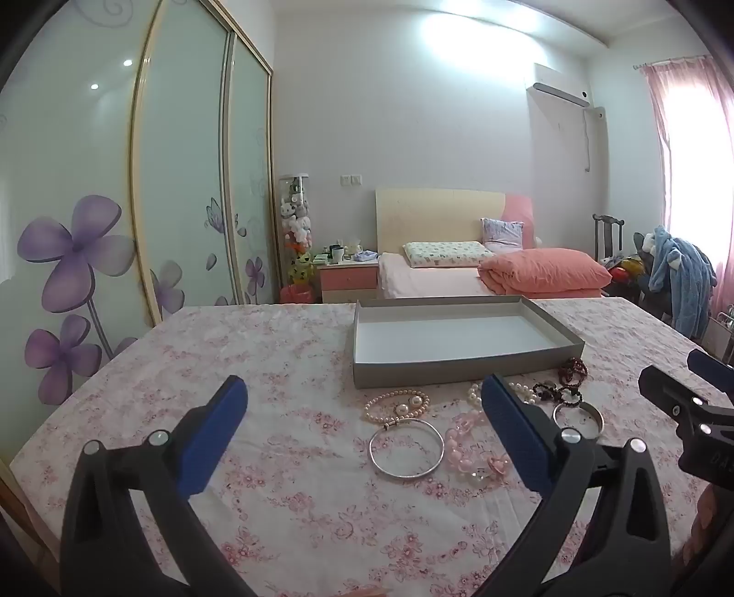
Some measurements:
From the lens, the nightstand located at x=349, y=276 is about 220 centimeters away.
The distance from the empty grey box lid located at x=459, y=363 to the grey open cuff located at x=577, y=416 is 16 centimeters.
Between the bed located at x=459, y=271 and the empty grey box lid located at x=459, y=363, the one that lies farther from the camera is the bed.
The direct distance between the nightstand located at x=349, y=276 and the bed located at x=459, y=271 works out to 84 centimeters.
The distance from the camera to the spot at pixel x=289, y=401 comes out to 30 centimeters.
Along the camera's viewing axis, the grey open cuff located at x=577, y=416 is 23 centimeters out.
